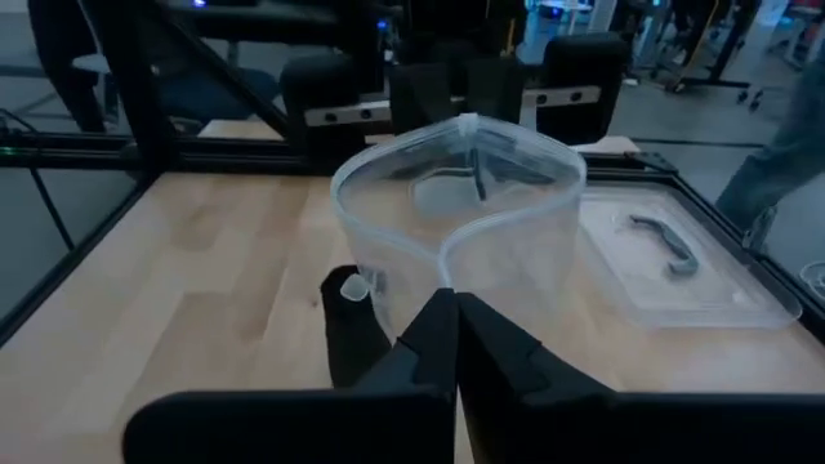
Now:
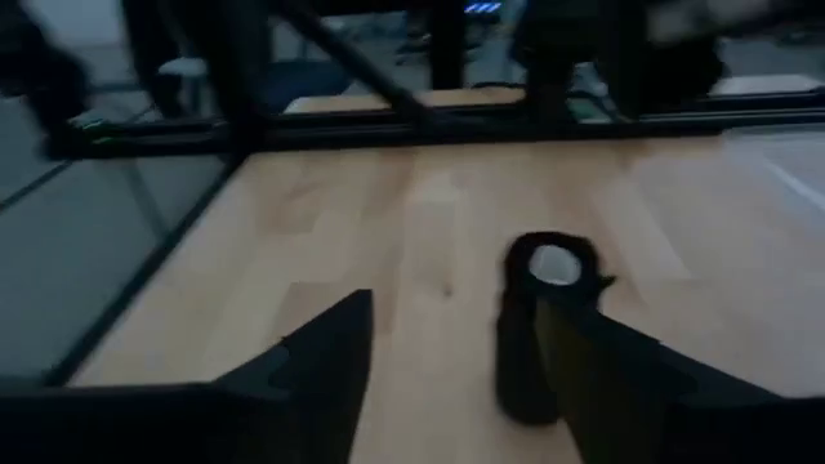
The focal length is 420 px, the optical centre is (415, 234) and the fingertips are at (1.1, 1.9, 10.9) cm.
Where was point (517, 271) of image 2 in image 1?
[329, 292]
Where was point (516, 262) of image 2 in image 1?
[326, 286]
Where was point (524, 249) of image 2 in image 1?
[339, 277]
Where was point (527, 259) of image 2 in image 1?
[342, 283]
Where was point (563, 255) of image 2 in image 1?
[362, 281]
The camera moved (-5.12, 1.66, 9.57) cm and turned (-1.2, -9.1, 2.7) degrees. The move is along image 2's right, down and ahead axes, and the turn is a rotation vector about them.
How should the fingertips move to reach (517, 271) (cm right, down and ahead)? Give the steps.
Same point in image 1: (329, 292)
Lens distortion: small
Without the rotation = (329, 292) rotated by (1.2, 9.1, -2.7) degrees = (400, 284)
Disparity in x = 400 - 517 = -117 px
Pixels from centre = 400 - 415 = -15 px
Depth = (focal length * move right - pixels from centre * move ahead) / disparity = (420 * (-5.12) - (-15) * 9.57) / (-117) = (-2150.4 - (-143.55)) / (-117) = -2006.85 / (-117) = 17.2 cm
Right of the camera = (x - centre x) * depth / focal length = (517 - 415) * 17.2 / 420 = 4.2 cm
Down from the camera = (y - centre y) * depth / focal length = (271 - 234) * 17.2 / 420 = 1.5 cm
Offset = (right, down, depth) - fingertips = (4.2, 1.5, 17.2) - (1.1, 1.9, 10.9) = (3.1, -0.4, 6.3) cm
Would the fingertips close on that exact spot? no
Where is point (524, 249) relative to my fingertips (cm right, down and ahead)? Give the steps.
Same point in image 1: (339, 277)
Lens distortion: small
Without the rotation = (339, 277) rotated by (1.2, 9.1, -2.7) degrees = (408, 269)
Disparity in x = 408 - 524 = -116 px
Pixels from centre = 408 - 415 = -7 px
Depth = (focal length * move right - pixels from centre * move ahead) / disparity = (420 * (-5.12) - (-7) * 9.57) / (-116) = (-2150.4 - (-66.99)) / (-116) = -2083.41 / (-116) = 18.0 cm
Right of the camera = (x - centre x) * depth / focal length = (524 - 415) * 18.0 / 420 = 4.7 cm
Down from the camera = (y - centre y) * depth / focal length = (249 - 234) * 18.0 / 420 = 0.6 cm
Offset = (right, down, depth) - fingertips = (4.7, 0.6, 18.0) - (1.1, 1.9, 10.9) = (3.6, -1.3, 7.1) cm
Would the fingertips close on that exact spot? no
